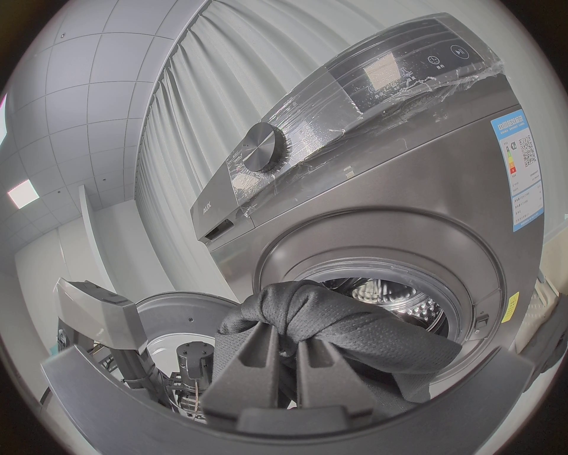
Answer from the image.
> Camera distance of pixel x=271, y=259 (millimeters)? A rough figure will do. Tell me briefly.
254 mm, roughly.
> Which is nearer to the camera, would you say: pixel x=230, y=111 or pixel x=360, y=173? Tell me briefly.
Pixel x=360, y=173, I think.
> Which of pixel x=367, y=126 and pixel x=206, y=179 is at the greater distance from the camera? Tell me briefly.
It would be pixel x=206, y=179.
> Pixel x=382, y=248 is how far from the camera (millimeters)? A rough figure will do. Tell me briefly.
Approximately 156 mm.
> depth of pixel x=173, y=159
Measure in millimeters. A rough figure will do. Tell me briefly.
It's roughly 1265 mm from the lens.
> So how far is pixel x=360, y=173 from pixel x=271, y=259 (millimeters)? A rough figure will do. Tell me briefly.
The distance is about 186 mm.
